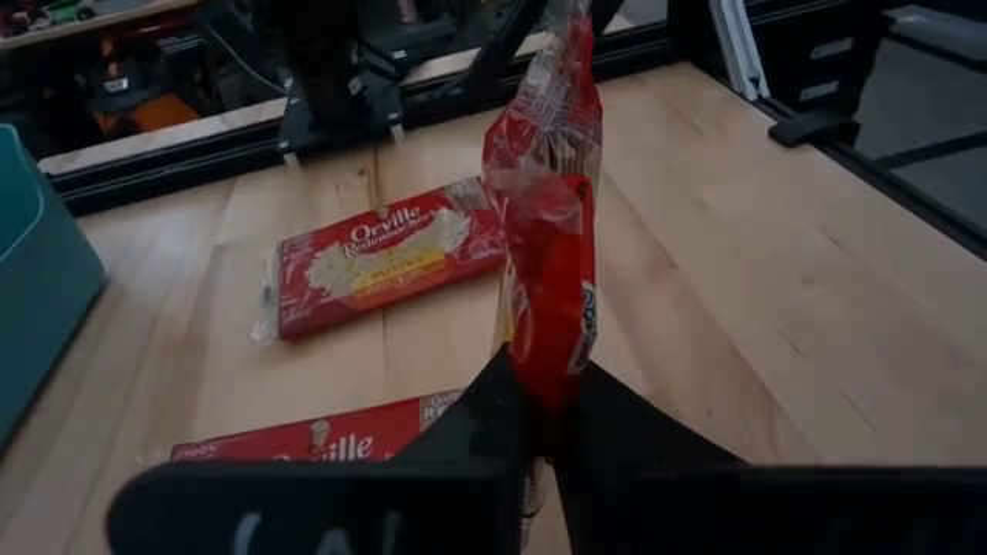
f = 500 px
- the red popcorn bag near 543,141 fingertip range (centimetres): 4.9
